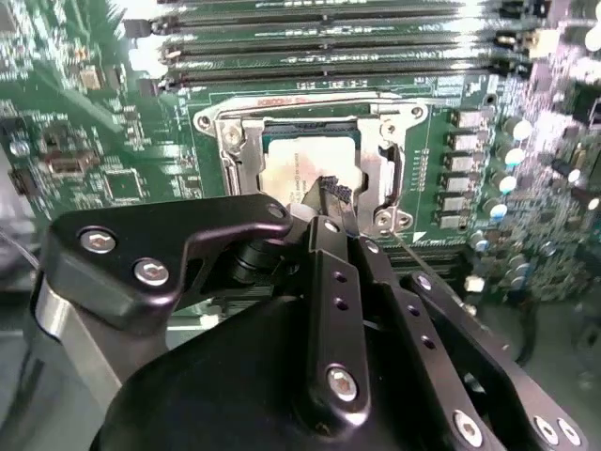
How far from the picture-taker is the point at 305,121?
0.161 m

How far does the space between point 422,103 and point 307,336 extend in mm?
125

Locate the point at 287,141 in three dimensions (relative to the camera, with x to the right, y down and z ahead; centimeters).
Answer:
(-0.5, -3.5, 16.1)

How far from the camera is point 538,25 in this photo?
13.4 cm

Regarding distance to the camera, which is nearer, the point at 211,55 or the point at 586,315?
the point at 211,55

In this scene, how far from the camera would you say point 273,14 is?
0.140 meters

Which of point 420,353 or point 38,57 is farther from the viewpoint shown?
point 38,57

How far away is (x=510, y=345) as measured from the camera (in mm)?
201

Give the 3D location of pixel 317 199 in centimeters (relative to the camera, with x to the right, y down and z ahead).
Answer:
(0.7, -0.9, 14.9)

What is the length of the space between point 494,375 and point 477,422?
31 millimetres

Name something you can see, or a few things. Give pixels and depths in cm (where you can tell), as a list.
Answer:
- thin wire rod (413, 255)
- cpu cover (236, 151): 16.9 cm

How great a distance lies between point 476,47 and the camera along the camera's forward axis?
148mm

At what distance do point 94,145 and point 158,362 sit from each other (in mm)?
142

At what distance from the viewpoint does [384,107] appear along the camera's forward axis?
161 millimetres

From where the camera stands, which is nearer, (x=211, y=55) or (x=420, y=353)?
(x=420, y=353)

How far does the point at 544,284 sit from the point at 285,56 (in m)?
0.194

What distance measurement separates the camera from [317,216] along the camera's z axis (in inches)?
5.03

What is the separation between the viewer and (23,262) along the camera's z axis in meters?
0.223
